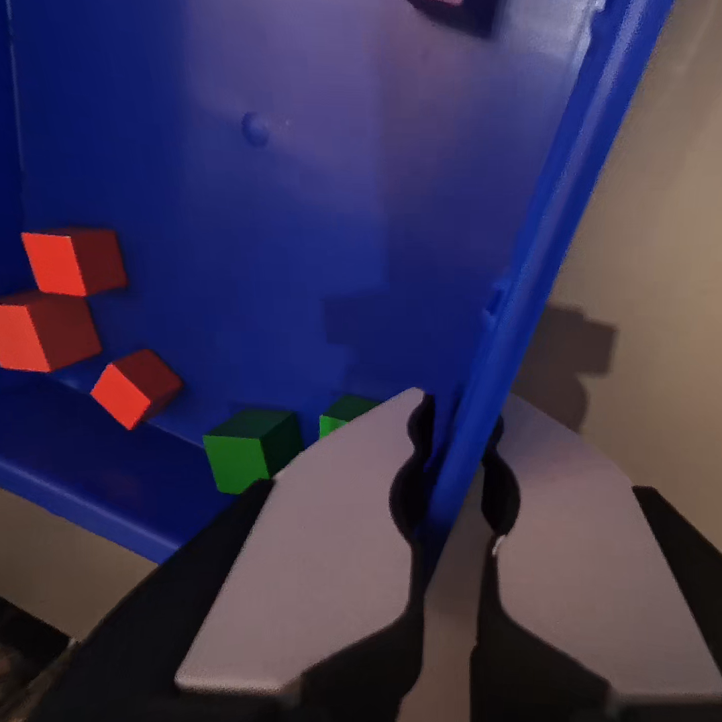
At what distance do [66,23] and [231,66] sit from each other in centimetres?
5.9

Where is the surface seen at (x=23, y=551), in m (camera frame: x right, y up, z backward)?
(-0.190, -0.114, -0.341)

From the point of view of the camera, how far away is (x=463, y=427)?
0.090m

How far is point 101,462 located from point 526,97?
0.200 meters

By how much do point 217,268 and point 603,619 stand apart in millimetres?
181

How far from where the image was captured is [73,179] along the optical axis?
226 mm

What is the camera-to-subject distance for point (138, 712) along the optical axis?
0.060 m

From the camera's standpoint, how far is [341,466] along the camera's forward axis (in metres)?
0.099

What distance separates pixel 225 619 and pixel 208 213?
161mm

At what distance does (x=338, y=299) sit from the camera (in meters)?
0.194

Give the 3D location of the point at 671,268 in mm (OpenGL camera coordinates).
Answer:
(92, 27, -149)

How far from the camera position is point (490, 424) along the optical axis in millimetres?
89

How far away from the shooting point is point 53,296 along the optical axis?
231 millimetres

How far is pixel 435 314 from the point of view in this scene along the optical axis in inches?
7.08

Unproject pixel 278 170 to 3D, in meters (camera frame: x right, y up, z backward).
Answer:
(-0.023, 0.058, -0.190)

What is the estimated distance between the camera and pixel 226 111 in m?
0.192
